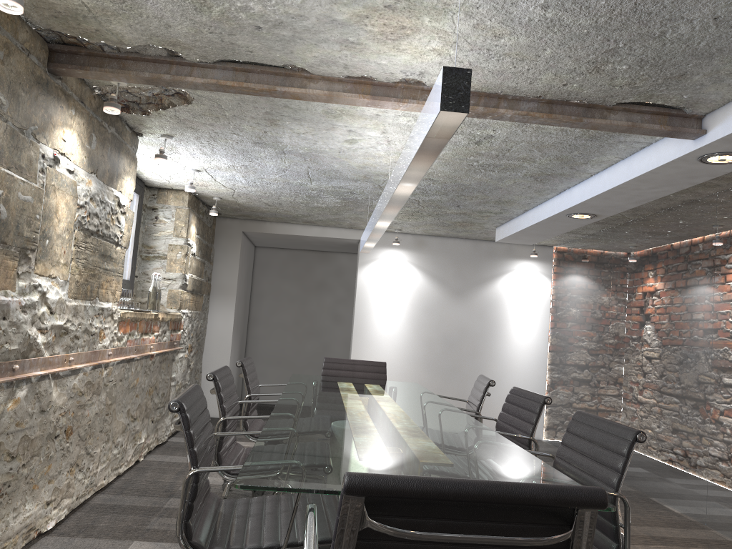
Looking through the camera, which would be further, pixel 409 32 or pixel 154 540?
pixel 154 540

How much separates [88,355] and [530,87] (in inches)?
99.1

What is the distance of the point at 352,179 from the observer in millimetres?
4619

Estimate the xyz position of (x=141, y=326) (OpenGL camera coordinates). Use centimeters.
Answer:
(-150, -35, -424)

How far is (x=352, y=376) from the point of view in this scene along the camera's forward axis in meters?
4.68

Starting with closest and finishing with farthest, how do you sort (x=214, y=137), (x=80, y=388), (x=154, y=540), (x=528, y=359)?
(x=154, y=540), (x=80, y=388), (x=214, y=137), (x=528, y=359)

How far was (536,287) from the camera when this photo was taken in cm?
709

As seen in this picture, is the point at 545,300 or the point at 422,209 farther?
the point at 545,300

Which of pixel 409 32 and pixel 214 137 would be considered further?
pixel 214 137

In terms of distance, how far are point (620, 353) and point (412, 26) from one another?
400cm

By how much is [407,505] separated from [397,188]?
1.50 metres

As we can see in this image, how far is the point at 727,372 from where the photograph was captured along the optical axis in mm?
3938

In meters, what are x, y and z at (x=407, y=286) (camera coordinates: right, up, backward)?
(0.46, -0.13, -6.99)

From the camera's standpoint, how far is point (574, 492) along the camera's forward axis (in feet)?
3.67

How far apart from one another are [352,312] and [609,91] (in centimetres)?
589

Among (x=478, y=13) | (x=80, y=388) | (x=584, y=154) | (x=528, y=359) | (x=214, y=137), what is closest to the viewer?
(x=478, y=13)

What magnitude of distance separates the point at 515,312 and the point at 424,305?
1022 mm

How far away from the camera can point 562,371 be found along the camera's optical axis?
259 inches

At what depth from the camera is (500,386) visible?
22.9 feet

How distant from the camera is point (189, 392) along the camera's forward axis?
6.75ft

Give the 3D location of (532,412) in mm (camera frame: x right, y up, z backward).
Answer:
(776, -642, -2958)

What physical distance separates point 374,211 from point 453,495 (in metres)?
2.48

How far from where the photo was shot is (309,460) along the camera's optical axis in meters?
1.76
